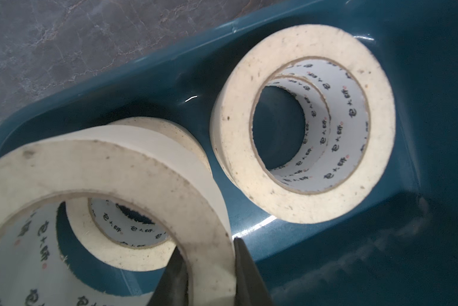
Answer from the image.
### Can you tell me if the shallow dark teal plastic tray near (399, 258) is right or left of the roll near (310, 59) in this shot?
right

### For the shallow dark teal plastic tray near (399, 258) to reach the roll, which vertical direction in the image does it need to move?
up

### Do you think the roll is too wide for the gripper fingers if they open to 300 millimeters? (Y/N)
N.

### When the shallow dark teal plastic tray near (399, 258) is the comparison point, does the roll sit farther from the camera or closer to it?
closer

